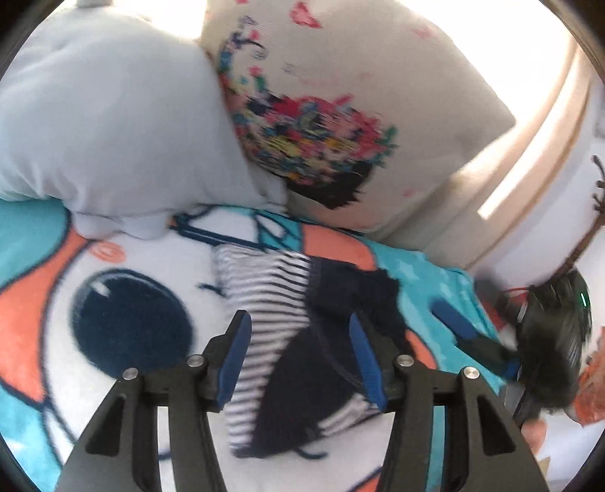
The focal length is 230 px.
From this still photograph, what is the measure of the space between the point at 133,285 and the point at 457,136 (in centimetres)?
34.1

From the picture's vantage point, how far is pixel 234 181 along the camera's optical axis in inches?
9.22

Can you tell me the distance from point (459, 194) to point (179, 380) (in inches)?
20.45

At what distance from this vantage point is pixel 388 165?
22.0 cm

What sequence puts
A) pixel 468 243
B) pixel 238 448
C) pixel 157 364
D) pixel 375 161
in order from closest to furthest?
pixel 238 448 → pixel 157 364 → pixel 375 161 → pixel 468 243

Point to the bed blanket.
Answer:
[408,265]

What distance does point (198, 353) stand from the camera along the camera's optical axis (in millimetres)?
147

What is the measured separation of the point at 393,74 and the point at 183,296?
0.252m

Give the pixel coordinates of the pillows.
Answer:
(114, 125)

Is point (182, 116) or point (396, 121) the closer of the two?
point (182, 116)

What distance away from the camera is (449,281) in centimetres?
52.8

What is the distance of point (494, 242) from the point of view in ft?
1.854

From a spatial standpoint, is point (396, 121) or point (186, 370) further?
point (396, 121)

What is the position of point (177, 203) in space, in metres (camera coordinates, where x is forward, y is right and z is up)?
(0.199, -0.119, 0.049)

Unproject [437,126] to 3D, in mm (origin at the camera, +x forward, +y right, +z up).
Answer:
(174, 135, 126)

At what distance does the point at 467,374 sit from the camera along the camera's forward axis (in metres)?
0.061

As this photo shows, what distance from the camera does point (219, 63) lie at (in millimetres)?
145

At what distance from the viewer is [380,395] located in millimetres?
67

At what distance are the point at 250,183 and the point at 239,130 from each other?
0.066 m
